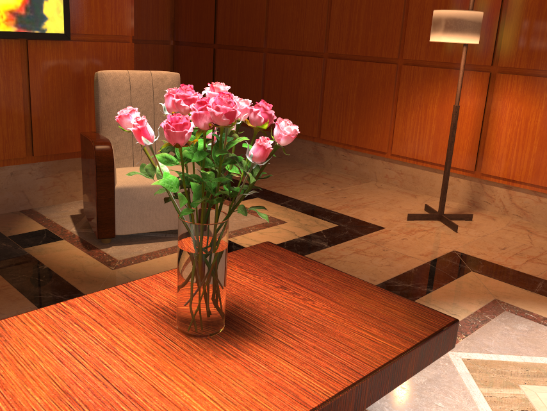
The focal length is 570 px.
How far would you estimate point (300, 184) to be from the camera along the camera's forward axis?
16.0ft

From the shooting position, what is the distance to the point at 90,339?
51.6 inches

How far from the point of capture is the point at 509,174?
4260mm

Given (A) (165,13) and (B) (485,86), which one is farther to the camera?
(A) (165,13)

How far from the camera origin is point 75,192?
13.2ft

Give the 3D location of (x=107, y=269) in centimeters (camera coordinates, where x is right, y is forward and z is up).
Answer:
(-87, 297, -34)

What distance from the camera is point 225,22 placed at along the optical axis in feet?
20.1

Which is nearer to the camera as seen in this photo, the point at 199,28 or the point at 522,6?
the point at 522,6

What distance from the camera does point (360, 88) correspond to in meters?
5.05

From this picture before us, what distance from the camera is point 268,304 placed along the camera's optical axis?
1.54m

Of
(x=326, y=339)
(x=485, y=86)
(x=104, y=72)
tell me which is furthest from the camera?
(x=485, y=86)

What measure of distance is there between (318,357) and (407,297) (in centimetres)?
169

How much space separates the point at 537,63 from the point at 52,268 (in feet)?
11.2

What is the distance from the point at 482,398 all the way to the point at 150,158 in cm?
155

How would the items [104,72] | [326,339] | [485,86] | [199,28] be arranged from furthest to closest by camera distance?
[199,28] > [485,86] > [104,72] > [326,339]

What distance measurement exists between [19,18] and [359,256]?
8.21 feet

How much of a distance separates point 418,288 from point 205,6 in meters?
4.52

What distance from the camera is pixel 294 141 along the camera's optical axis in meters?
5.78

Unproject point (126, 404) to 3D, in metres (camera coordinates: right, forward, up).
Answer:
(-0.28, 1.10, -0.38)

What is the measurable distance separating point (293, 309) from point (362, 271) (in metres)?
1.70

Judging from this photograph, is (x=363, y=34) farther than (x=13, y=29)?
Yes

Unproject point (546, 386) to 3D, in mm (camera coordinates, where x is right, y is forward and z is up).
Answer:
(1038, 2219, -689)

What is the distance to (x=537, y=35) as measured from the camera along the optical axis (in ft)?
13.0
